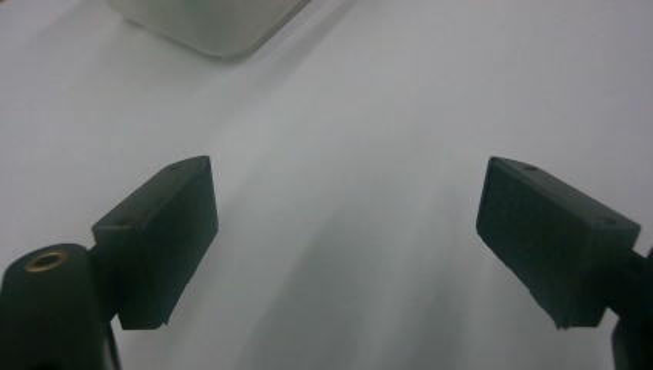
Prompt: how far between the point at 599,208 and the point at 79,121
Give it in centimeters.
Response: 23.4 cm.

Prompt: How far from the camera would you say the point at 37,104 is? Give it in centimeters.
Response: 20.1 cm.

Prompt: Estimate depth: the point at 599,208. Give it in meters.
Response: 0.069 m.

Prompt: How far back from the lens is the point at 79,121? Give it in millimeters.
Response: 188 mm.

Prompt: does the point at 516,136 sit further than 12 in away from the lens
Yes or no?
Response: No.

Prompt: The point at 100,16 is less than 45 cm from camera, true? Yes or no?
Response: Yes.

